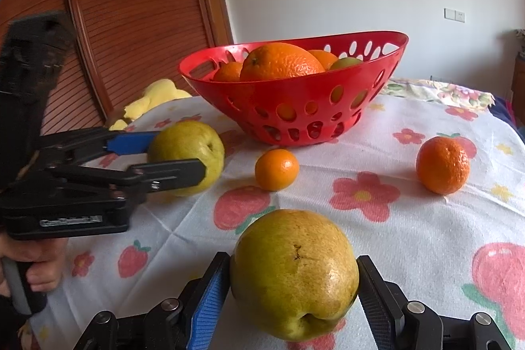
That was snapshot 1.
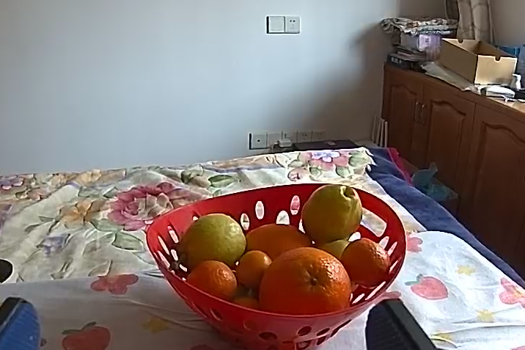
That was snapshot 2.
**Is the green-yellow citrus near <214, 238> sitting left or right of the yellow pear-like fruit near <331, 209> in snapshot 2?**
Left

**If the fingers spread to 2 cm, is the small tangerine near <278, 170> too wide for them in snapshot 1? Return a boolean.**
True

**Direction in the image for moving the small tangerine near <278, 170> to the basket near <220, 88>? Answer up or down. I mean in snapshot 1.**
Up

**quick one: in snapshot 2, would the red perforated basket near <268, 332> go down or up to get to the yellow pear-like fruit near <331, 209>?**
Up

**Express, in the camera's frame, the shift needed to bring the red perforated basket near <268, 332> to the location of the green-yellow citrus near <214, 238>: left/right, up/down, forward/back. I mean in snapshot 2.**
Left by 4.0 cm, up by 6.3 cm, forward by 8.9 cm

